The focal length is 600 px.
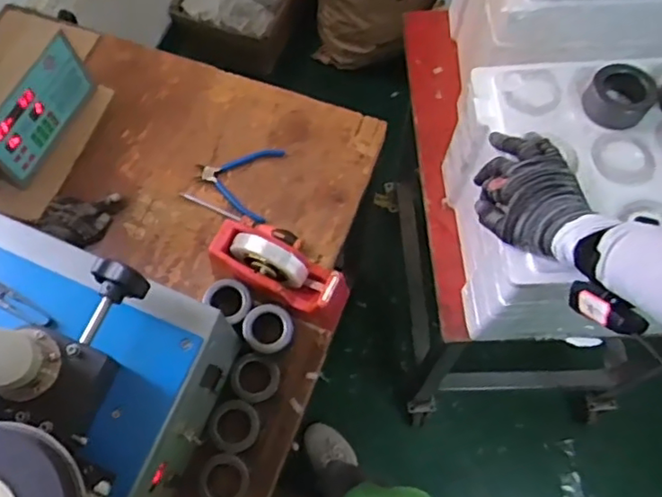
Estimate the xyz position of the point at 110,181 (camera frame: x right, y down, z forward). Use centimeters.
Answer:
(-36.7, -11.0, 96.6)

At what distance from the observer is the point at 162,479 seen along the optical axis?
2.332ft

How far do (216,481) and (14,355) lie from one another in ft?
1.126

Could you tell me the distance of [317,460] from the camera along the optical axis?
1377mm

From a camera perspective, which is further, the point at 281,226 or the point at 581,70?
the point at 281,226

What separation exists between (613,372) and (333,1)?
1.189 metres

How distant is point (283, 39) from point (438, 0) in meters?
0.561

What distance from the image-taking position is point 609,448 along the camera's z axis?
153.1cm

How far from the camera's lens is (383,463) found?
63.91 inches

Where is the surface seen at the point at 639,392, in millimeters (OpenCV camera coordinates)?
(694, 324, 1406)

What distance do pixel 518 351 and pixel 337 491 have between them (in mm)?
628

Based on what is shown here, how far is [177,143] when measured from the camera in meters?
1.010

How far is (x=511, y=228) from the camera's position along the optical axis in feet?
2.058

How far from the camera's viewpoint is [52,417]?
23.62 inches

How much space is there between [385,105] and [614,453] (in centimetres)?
111.9

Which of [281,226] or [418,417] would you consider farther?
[418,417]

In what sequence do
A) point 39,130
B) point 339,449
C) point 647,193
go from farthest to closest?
point 339,449
point 39,130
point 647,193

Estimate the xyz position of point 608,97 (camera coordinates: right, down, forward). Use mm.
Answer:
(300, -164, 666)

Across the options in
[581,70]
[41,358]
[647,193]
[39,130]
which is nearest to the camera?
[41,358]

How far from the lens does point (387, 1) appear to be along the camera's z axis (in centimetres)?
160.5

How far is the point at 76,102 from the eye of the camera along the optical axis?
3.279ft

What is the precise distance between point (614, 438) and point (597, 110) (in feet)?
3.622
